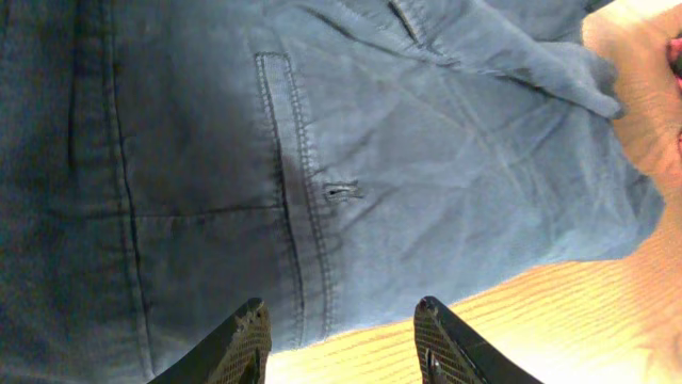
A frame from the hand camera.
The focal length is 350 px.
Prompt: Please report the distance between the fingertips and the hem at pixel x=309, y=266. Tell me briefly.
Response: Close to 4.1 cm.

